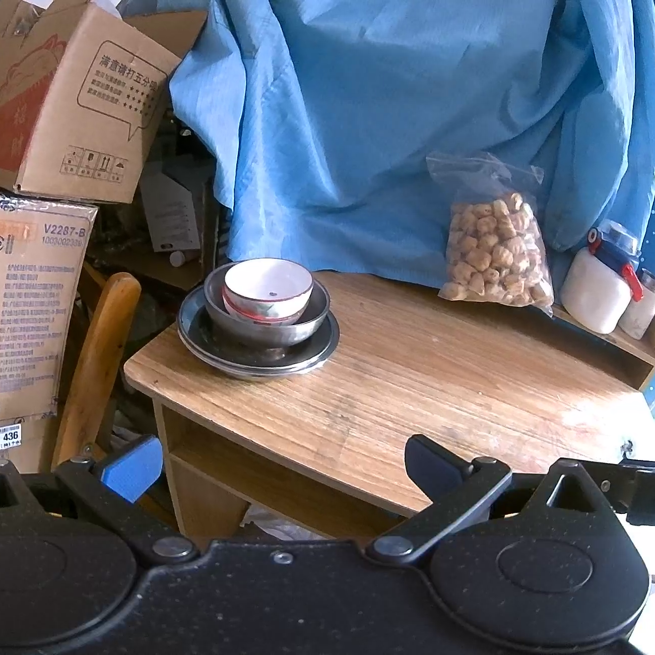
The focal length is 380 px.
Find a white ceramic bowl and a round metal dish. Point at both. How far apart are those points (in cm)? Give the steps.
White ceramic bowl: at (266, 287), depth ≈ 36.0 cm
Round metal dish: at (249, 333), depth ≈ 33.2 cm
Offset in the image plane ≈ 4.6 cm
Depth offset = 36.0 - 33.2 = 2.8 cm
Total distance = sqrt(offset in the image plane^2 + depth offset^2) = sqrt(4.6^2 + 2.8^2) = 5.4 cm
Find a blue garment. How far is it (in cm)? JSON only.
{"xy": [319, 105], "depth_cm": 43.4}
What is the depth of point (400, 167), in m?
0.482
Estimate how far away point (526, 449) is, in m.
0.321
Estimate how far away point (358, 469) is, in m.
0.292
